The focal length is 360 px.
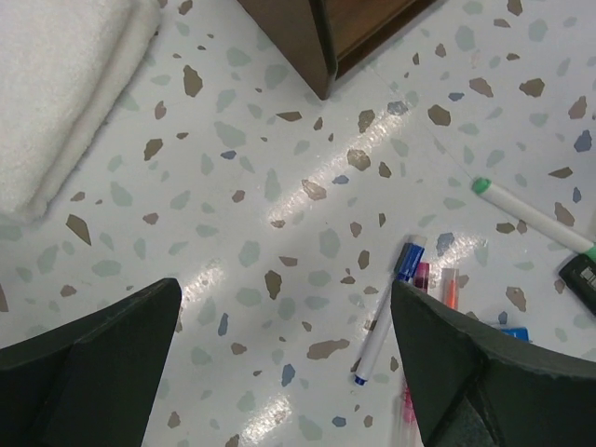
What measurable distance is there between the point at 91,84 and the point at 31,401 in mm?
234

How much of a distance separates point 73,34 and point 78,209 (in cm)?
11.7

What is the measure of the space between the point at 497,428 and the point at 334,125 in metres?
0.234

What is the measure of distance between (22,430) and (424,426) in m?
0.100

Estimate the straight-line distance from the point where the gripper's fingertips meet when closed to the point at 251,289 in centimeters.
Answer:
11.9

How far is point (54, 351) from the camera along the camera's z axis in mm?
75

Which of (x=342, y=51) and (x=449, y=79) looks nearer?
(x=342, y=51)

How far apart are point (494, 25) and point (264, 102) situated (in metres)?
0.191

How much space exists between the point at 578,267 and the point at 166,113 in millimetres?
321

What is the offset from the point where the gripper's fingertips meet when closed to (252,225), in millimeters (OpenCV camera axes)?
(-29, -25, 117)

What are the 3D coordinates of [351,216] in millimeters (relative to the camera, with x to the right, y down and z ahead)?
(35, -7, 267)

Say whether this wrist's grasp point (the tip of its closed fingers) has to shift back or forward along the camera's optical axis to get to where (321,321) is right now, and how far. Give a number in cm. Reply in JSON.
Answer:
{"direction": "forward", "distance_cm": 11.3}

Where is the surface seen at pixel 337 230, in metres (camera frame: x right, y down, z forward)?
(0.025, 0.003, 0.266)

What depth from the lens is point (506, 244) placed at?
0.268 metres

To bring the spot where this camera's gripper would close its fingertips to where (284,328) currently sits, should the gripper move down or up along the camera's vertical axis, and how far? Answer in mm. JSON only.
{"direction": "down", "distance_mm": 49}

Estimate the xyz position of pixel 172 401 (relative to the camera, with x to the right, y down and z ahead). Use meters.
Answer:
(-0.093, 0.124, 0.255)

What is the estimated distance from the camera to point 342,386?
0.847ft

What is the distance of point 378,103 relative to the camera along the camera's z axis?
0.274 metres

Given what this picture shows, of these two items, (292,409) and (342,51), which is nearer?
(342,51)

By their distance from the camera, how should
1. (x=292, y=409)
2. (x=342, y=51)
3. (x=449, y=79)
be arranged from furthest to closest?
(x=449, y=79) > (x=292, y=409) > (x=342, y=51)

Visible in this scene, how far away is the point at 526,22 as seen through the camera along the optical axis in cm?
28.2

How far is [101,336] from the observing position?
0.089 metres

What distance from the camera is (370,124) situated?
27.3cm

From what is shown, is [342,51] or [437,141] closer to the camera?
[342,51]

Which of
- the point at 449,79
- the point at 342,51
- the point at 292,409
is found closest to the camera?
the point at 342,51

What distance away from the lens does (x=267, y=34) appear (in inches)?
10.73

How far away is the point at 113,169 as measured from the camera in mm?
266
